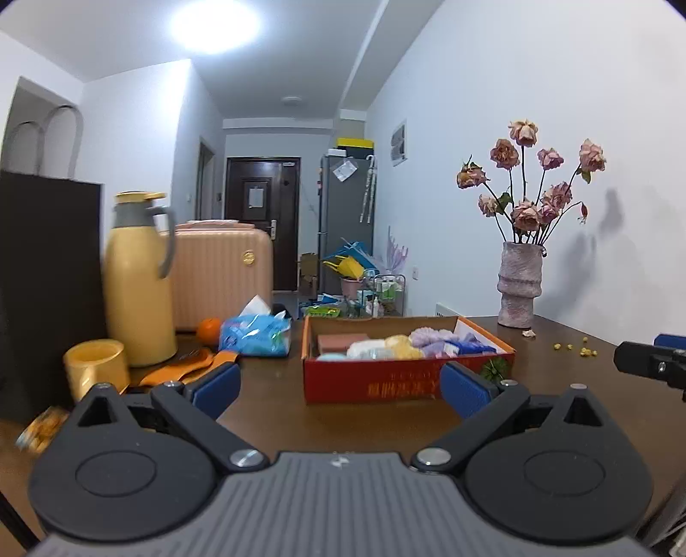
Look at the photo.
Query: What gripper opening do I need for the blue packet @ (248, 335)? Use mm. A rough figure will do.
Result: 80 millimetres
Query: Which of the yellow cup or the orange is the shorter distance from the camera?
Result: The yellow cup
